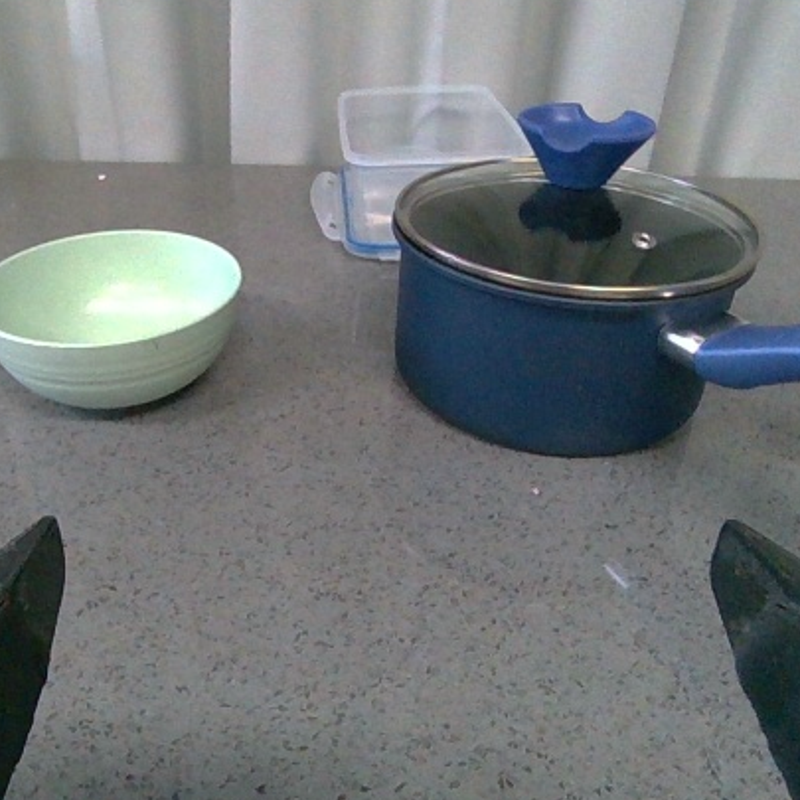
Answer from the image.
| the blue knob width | 5 centimeters |
